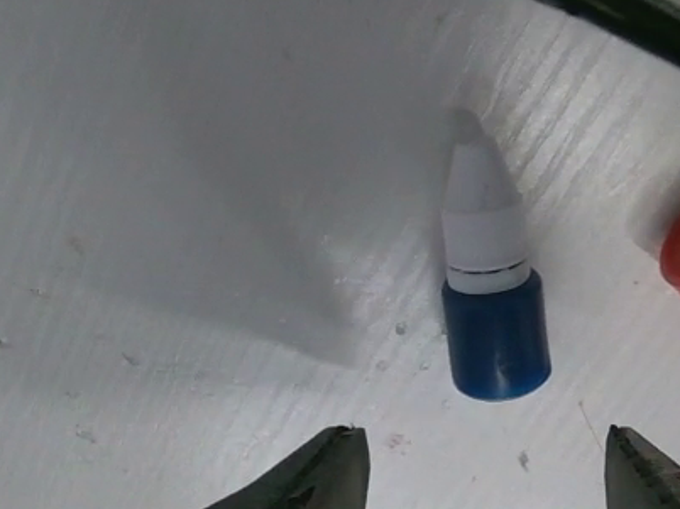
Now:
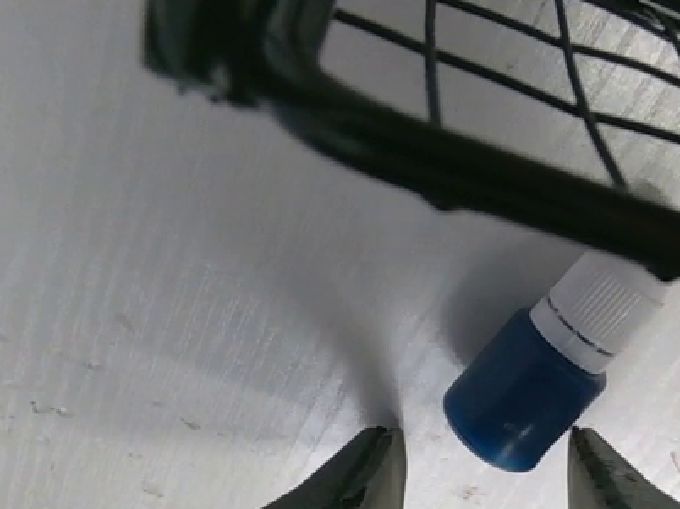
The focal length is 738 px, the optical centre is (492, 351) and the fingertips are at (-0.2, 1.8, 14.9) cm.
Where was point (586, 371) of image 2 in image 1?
[513, 290]
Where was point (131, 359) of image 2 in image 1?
[78, 286]
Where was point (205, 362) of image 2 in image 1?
[152, 291]
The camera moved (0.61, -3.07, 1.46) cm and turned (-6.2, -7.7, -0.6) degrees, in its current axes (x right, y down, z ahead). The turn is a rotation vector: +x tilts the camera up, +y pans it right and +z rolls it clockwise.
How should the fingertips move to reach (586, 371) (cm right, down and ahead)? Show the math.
Match in image 1: (513, 290)
Lens distortion: small
Corrected for the turn = (513, 290) rotated by (6.2, 7.7, 0.6) degrees = (616, 208)
Parallax in y = 208 - 371 = -163 px
Pixels from centre = 208 - 351 = -143 px
Depth = (focal length × move down - pixels from centre × move ahead) / parallax = (738 × (-3.07) - (-143) × 1.46) / (-163) = (-2265.66 - (-208.78)) / (-163) = -2056.88 / (-163) = 12.6 cm
Right of the camera = (x - centre x) × depth / focal length = (586 - 492) × 12.6 / 738 = 1.6 cm
Down from the camera = (y - centre y) × depth / focal length = (371 - 351) × 12.6 / 738 = 0.3 cm
Offset = (right, down, depth) - fingertips = (1.6, 0.3, 12.6) - (-0.2, 1.8, 14.9) = (1.8, -1.5, -2.3) cm
Between the fingers? no
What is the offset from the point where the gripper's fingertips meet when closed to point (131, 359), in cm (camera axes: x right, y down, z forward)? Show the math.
Match in image 1: (78, 286)
Lens distortion: small
Corrected for the turn = (78, 286) rotated by (6.2, 7.7, 0.6) degrees = (196, 207)
Parallax in y = 207 - 359 = -152 px
Pixels from centre = 207 - 351 = -144 px
Depth = (focal length × move down - pixels from centre × move ahead) / parallax = (738 × (-3.07) - (-144) × 1.46) / (-152) = (-2265.66 - (-210.24)) / (-152) = -2055.42 / (-152) = 13.5 cm
Right of the camera = (x - centre x) × depth / focal length = (131 - 492) × 13.5 / 738 = -6.6 cm
Down from the camera = (y - centre y) × depth / focal length = (359 - 351) × 13.5 / 738 = 0.1 cm
Offset = (right, down, depth) - fingertips = (-6.6, 0.1, 13.5) - (-0.2, 1.8, 14.9) = (-6.4, -1.7, -1.4) cm
Between the fingers? no
